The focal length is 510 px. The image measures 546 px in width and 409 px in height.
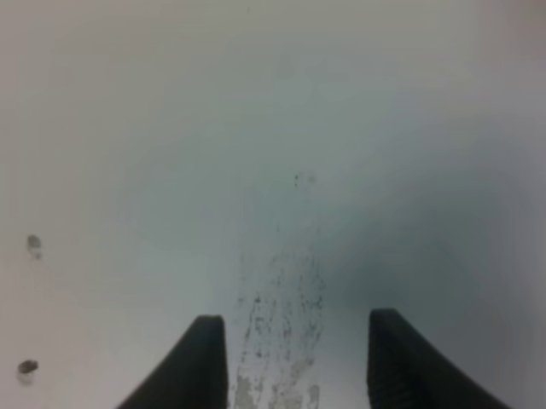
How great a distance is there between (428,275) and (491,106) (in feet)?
0.36

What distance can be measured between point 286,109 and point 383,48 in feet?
0.23

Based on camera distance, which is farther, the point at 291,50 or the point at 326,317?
the point at 291,50

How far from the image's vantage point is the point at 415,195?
29.8 centimetres

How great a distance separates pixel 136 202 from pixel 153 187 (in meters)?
0.01

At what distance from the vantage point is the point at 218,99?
31.3cm

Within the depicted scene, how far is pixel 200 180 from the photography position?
0.992 feet

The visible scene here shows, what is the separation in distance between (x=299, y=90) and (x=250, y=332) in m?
0.15

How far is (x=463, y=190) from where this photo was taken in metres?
0.30

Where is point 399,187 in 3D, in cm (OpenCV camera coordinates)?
(7.5, -1.2, 29.9)

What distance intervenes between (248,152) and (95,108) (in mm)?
97

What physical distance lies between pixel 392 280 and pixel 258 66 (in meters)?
0.15

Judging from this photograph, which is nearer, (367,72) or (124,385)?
(124,385)

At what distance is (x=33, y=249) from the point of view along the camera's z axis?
0.30 meters

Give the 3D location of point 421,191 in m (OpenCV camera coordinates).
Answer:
(0.087, -0.010, 0.298)

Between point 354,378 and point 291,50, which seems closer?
point 354,378

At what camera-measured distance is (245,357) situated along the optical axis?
28.2 centimetres

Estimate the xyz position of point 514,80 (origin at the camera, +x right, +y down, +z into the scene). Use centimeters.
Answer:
(14.6, -7.6, 31.2)

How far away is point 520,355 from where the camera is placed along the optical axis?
280 mm

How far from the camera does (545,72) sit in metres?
0.31

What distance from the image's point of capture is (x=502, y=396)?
10.88 inches
